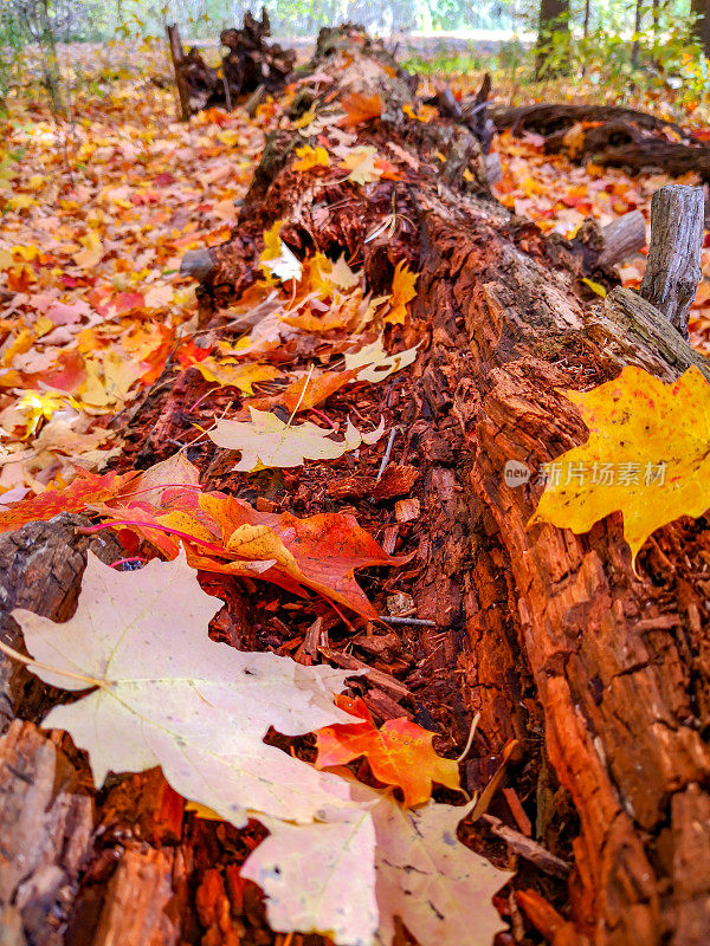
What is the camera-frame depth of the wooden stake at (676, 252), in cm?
51.9
